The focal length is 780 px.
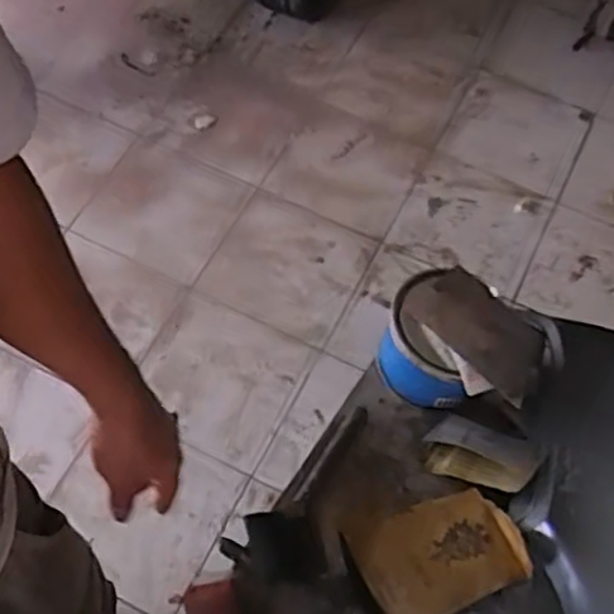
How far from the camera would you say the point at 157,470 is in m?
0.637

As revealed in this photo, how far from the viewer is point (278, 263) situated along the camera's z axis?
164.2cm

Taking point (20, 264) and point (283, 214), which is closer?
point (20, 264)

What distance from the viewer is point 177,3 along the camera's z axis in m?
2.005

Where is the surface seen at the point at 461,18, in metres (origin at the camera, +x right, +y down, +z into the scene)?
(0.375, -0.702, 2.021)

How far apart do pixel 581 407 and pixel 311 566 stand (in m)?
0.320

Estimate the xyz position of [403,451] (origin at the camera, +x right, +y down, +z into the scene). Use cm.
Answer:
(10.2, 15.4, 82.9)

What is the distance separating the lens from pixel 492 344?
0.798 meters

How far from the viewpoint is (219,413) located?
146.2cm

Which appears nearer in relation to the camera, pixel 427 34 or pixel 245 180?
pixel 245 180

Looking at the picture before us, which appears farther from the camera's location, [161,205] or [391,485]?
[161,205]

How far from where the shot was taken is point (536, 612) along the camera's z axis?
697 mm

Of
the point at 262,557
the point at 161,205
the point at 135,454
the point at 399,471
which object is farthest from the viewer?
the point at 161,205

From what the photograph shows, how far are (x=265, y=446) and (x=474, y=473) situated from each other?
69.4 centimetres

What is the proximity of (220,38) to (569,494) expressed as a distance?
60.73 inches

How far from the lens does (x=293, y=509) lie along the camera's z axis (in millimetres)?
769

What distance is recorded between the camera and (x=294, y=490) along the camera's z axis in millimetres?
777

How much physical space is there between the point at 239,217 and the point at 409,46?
2.125ft

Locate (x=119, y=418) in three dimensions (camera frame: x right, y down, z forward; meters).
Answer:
(-0.142, 0.085, 0.580)

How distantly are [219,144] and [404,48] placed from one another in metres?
0.532

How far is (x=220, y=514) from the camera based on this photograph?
1.364 metres

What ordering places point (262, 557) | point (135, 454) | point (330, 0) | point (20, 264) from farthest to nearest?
point (330, 0) > point (262, 557) > point (135, 454) > point (20, 264)

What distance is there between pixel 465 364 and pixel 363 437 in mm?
138
